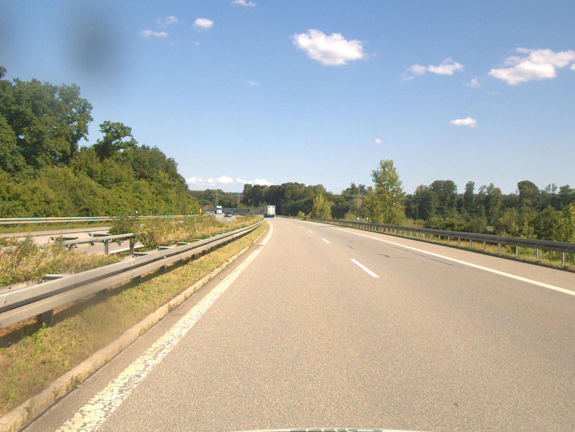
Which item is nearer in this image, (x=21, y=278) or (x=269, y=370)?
(x=269, y=370)

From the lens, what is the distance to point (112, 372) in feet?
18.4

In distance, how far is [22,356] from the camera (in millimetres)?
5539

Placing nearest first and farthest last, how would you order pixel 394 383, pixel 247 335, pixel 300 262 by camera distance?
pixel 394 383 < pixel 247 335 < pixel 300 262

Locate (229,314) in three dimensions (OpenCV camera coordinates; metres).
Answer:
(-0.88, 1.42, 8.81)

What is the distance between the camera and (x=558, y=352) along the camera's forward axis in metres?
6.50

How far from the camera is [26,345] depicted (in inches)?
230

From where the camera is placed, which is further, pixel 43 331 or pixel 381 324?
pixel 381 324

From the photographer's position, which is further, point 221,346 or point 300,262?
point 300,262

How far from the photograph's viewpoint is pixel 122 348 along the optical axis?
6432 mm

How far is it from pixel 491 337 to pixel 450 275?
24.5 feet

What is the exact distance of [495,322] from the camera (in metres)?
8.23

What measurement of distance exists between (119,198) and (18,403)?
60.7m

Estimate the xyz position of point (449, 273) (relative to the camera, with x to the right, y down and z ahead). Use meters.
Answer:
(4.24, 1.43, 15.06)

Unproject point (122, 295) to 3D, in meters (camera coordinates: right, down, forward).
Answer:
(-2.53, 1.15, 8.99)

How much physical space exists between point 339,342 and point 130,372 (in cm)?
249

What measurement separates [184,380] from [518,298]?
24.1ft

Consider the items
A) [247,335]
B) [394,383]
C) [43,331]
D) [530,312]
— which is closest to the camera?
[394,383]

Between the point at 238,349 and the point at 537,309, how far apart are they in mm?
5425

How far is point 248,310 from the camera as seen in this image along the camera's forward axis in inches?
359

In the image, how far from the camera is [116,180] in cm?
7199

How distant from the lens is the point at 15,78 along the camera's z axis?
77474mm

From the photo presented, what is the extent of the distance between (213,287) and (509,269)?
29.8 feet
